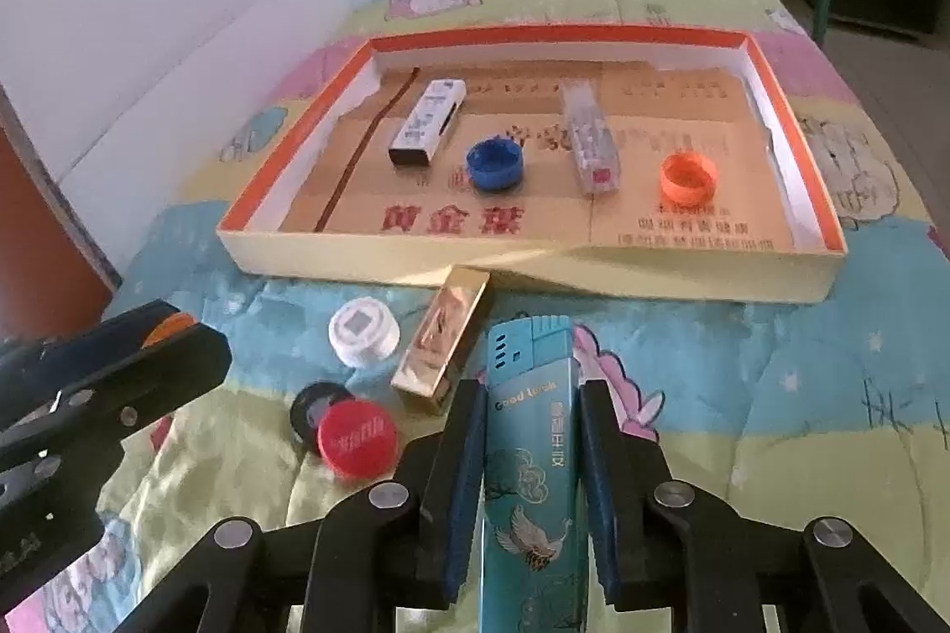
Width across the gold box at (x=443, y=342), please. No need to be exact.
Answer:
about 2 cm
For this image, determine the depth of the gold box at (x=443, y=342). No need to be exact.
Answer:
about 19 cm
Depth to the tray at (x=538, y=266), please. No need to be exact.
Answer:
about 21 cm
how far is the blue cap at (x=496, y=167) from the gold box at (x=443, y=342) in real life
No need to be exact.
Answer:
about 12 cm
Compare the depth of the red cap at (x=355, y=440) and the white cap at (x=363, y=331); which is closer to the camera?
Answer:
the red cap
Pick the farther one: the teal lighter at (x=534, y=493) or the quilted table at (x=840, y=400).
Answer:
the quilted table
